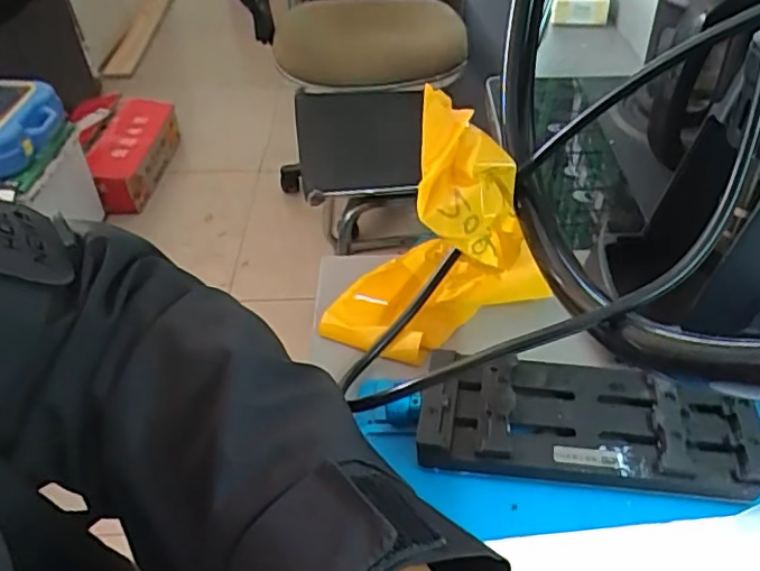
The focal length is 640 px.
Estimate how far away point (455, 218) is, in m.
0.306
